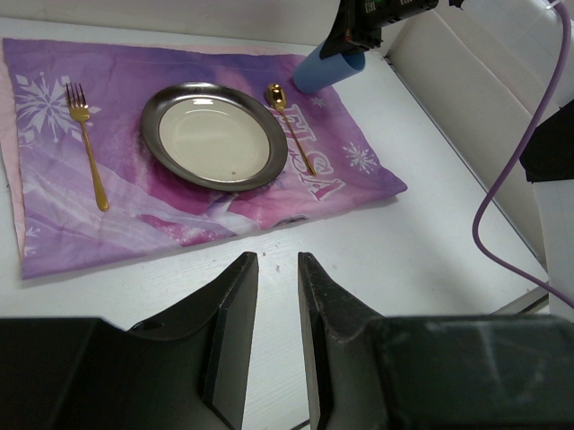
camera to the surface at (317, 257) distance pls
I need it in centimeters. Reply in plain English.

Measured from the camera, the surface at (317, 257) is 51.7 centimeters away.

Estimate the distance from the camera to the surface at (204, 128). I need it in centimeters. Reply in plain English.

The camera is separated from the surface at (204, 128) by 55.1 centimeters.

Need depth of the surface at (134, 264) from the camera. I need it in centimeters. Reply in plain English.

From the lens, the surface at (134, 264) is about 41.3 centimeters away.

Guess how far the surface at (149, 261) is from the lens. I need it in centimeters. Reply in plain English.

The camera sees the surface at (149, 261) at a depth of 42.1 centimeters.

